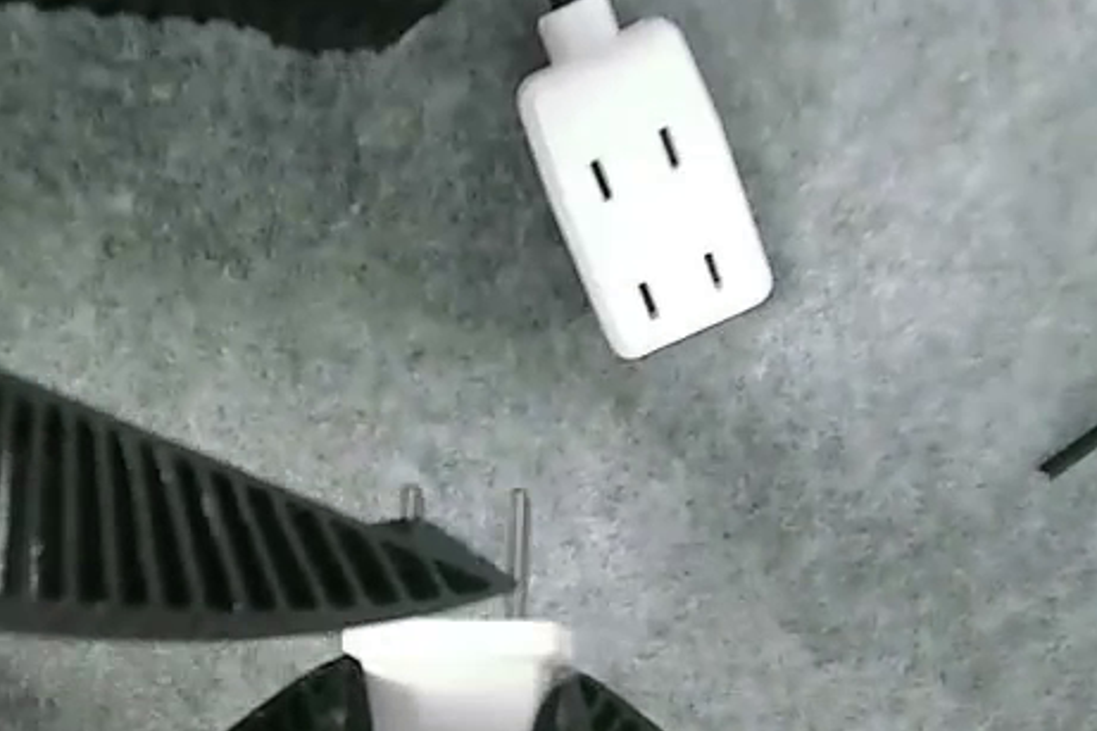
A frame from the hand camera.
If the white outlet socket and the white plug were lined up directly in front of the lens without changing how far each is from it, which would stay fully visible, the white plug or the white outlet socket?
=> the white plug
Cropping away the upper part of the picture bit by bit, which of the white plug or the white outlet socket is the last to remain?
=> the white plug
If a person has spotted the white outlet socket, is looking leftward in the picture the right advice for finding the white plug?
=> yes
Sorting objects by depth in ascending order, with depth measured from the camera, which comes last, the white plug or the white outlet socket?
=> the white outlet socket
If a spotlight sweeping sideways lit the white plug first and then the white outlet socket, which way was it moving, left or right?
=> right
